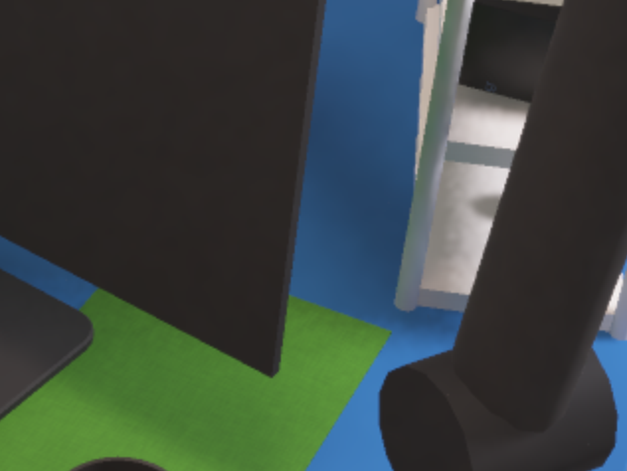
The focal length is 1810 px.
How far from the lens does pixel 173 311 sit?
1092 mm

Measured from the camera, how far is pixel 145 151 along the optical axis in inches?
40.89

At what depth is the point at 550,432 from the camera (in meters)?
1.001

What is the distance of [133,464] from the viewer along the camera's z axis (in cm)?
107.5

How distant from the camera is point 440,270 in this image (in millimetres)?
1358

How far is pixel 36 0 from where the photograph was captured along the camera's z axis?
102.9 centimetres

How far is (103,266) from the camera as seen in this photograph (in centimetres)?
110.8

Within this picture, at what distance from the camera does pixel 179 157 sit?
3.365ft
